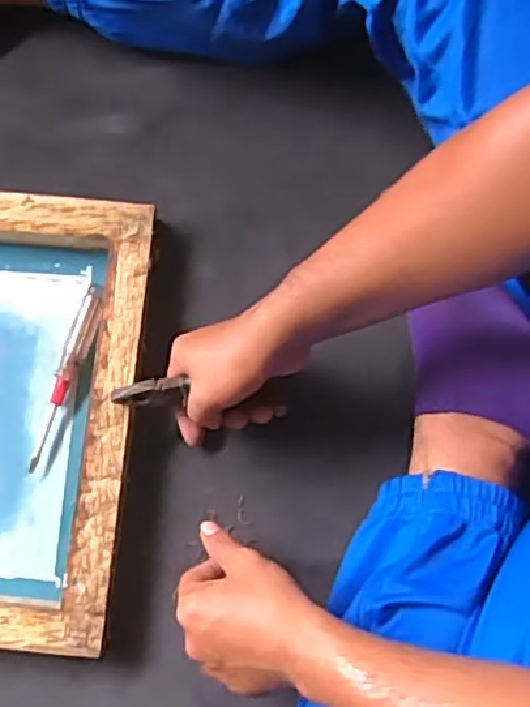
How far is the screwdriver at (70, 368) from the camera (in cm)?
65.6
